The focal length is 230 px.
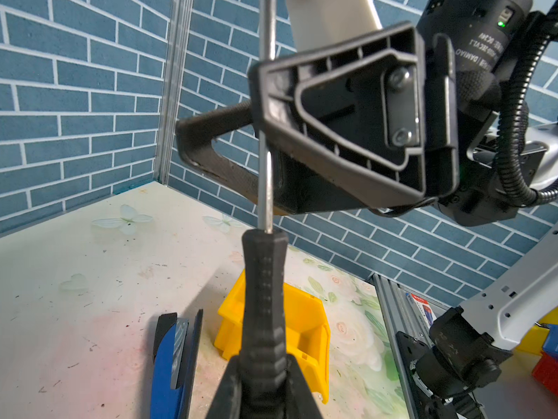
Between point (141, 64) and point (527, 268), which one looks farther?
point (141, 64)

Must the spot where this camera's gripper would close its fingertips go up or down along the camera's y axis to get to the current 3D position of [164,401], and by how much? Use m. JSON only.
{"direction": "down", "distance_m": 0.136}

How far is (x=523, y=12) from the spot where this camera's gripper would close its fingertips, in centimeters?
20.7

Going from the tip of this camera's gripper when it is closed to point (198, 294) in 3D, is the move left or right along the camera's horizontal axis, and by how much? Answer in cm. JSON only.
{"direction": "left", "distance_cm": 13.7}

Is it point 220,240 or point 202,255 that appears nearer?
point 202,255

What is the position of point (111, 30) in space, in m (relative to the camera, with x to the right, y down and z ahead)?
(-0.318, -0.316, 0.441)

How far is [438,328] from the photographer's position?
1.339ft

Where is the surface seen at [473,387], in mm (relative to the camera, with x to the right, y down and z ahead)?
(308, 264, 380)

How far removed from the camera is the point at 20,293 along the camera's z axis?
287 mm

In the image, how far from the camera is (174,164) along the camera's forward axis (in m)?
0.705

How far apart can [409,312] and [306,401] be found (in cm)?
66.4

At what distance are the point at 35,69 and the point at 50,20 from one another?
2.80 inches

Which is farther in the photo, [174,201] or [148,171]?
[148,171]

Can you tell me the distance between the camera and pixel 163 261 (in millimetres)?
433

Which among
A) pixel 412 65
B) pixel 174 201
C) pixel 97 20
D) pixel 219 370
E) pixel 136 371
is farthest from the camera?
pixel 174 201

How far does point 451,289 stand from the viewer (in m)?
0.693

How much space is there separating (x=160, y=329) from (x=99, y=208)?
33.6cm

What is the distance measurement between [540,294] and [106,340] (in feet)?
1.902

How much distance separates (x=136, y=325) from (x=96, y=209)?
11.66 inches

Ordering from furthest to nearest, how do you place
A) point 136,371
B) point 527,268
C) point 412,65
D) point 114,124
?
point 114,124
point 527,268
point 136,371
point 412,65

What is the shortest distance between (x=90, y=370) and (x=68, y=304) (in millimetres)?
103

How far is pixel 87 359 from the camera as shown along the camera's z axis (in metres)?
0.258

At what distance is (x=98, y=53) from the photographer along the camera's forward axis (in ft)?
1.407

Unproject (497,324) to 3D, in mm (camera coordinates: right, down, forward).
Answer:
(312, 154, 352)

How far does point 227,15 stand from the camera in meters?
0.576

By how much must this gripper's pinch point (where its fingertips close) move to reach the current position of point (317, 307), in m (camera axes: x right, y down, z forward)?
(0.071, 0.100, 0.304)

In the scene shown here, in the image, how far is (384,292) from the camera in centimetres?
64.7
